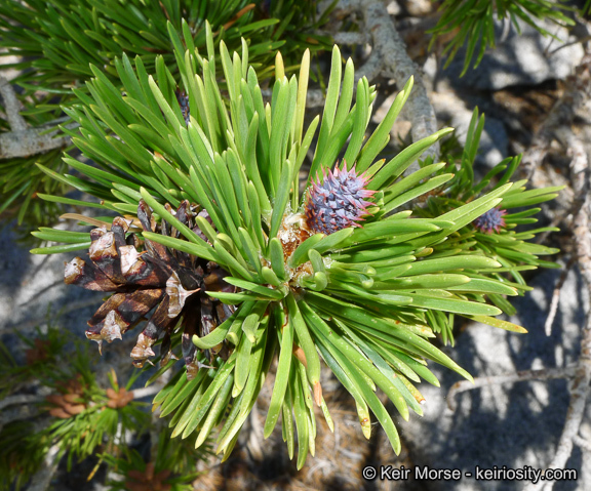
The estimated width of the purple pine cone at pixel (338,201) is 1.5 cm.
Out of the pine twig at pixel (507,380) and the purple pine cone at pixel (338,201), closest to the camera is the purple pine cone.
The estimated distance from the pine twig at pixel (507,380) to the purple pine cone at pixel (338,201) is 12.7 cm.
